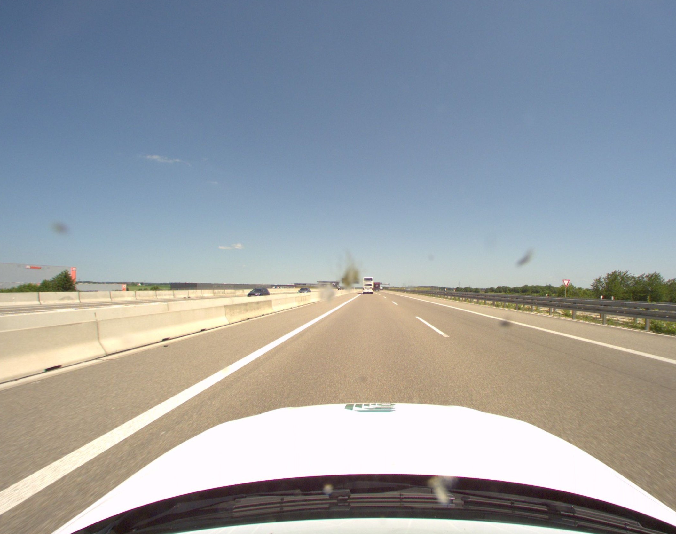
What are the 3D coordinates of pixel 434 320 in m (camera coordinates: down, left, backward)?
(2.38, -4.40, -13.60)

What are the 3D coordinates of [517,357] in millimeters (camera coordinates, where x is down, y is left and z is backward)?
(1891, -3832, -6158)

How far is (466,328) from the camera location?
10.7 meters

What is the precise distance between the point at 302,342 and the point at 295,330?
8.51 feet

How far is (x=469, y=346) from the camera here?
7.47 meters

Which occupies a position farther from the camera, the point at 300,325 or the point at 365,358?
the point at 300,325

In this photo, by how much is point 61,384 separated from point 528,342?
9.77m

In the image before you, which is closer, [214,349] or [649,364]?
[649,364]

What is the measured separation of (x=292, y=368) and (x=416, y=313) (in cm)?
1264

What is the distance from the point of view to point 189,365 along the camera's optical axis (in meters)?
6.41

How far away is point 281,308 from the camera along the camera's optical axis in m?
20.9

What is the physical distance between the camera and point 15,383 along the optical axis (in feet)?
18.1

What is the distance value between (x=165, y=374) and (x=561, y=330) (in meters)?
11.5

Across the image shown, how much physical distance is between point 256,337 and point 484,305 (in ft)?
66.3

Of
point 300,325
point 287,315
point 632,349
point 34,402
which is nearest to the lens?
point 34,402

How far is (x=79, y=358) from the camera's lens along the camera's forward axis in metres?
6.80

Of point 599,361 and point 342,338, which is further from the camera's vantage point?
point 342,338

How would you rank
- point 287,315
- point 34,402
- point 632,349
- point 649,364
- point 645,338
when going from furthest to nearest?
1. point 287,315
2. point 645,338
3. point 632,349
4. point 649,364
5. point 34,402

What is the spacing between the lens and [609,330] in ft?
31.2

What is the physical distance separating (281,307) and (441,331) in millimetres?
13223

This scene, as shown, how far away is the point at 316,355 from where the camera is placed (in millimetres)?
7020

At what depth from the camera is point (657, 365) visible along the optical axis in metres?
5.26

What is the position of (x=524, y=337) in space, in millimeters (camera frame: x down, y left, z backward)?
(2041, -5501, -8560)
